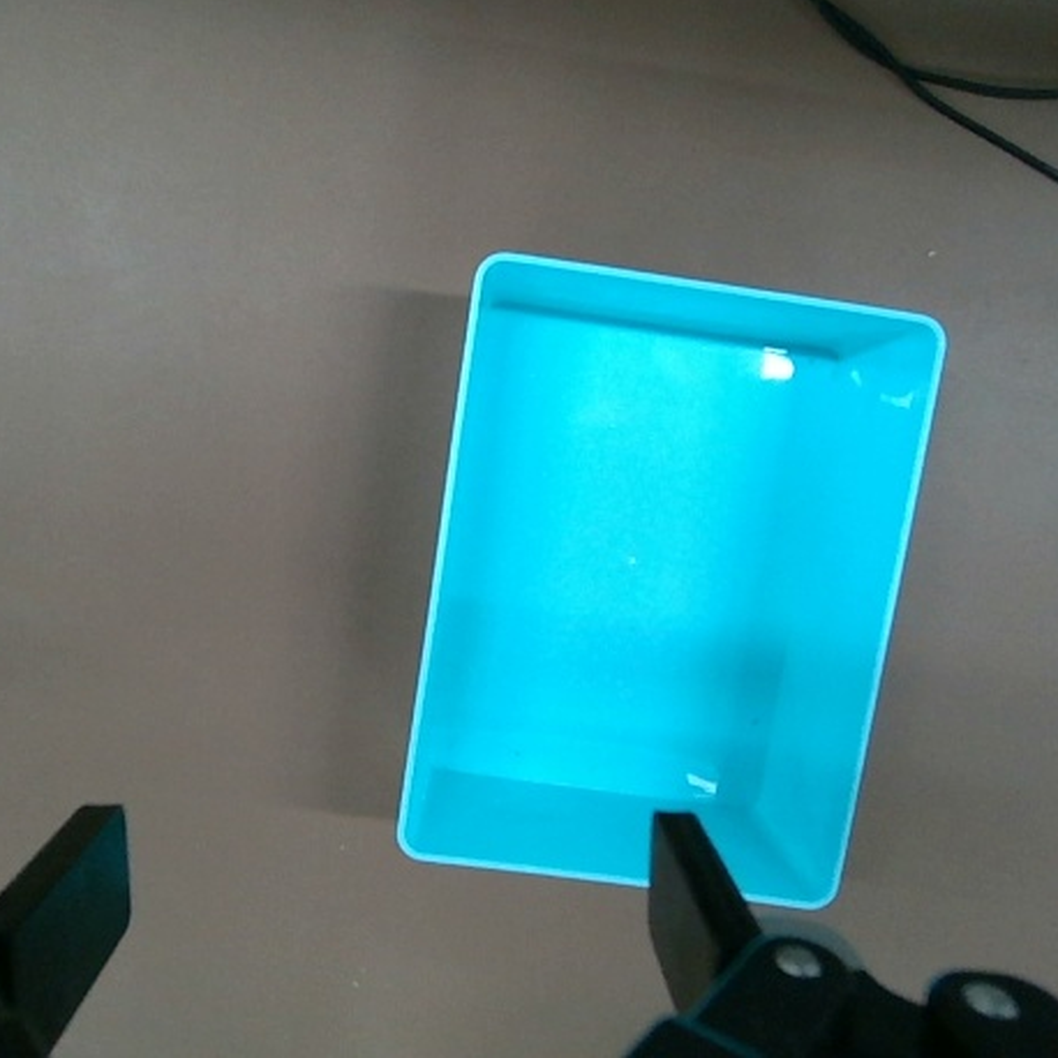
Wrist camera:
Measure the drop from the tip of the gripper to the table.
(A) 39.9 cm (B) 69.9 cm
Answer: (A) 39.9 cm
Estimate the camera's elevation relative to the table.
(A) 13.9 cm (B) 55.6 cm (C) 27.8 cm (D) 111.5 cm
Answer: (B) 55.6 cm
